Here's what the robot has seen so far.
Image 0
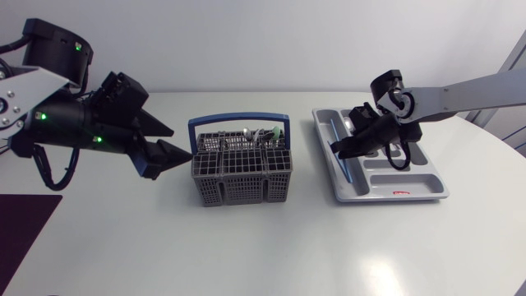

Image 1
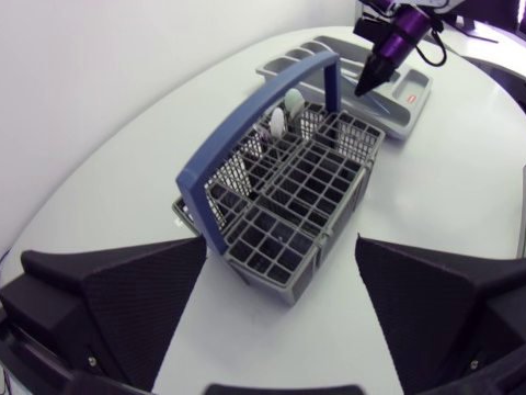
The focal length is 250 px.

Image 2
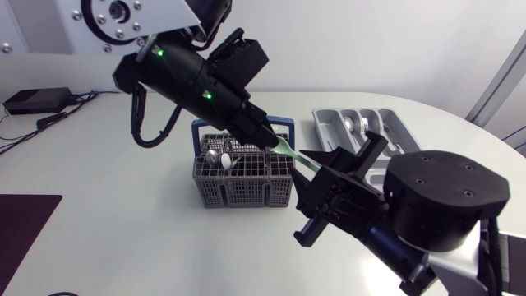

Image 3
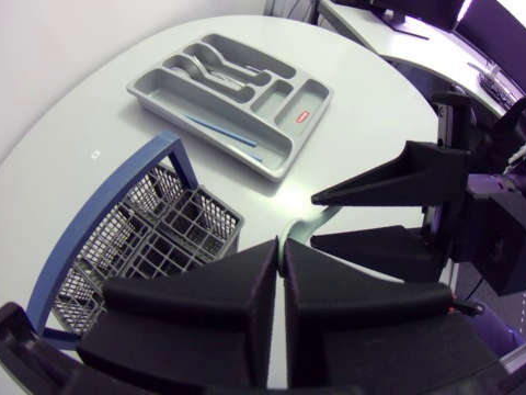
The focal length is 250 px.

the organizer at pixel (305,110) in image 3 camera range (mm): 502
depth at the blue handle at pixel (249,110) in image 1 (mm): 164
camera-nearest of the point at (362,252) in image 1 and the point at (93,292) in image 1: point at (93,292) in image 1
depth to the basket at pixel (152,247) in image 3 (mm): 224
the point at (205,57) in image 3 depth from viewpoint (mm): 516
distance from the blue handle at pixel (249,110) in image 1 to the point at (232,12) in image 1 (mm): 691
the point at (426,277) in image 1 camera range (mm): 51
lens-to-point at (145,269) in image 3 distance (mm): 218
